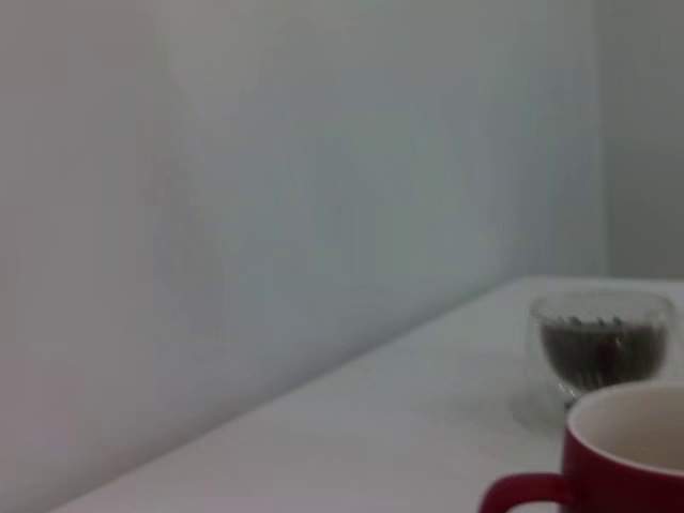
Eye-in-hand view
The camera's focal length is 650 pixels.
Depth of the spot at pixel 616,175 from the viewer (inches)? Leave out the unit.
41.2

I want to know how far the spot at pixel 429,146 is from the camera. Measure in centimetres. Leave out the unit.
74.4

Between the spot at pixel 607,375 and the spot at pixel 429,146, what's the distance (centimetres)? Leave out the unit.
37.6

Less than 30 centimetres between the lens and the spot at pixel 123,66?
No

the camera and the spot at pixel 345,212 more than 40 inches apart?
No

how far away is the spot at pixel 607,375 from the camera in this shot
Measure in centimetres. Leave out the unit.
43.8

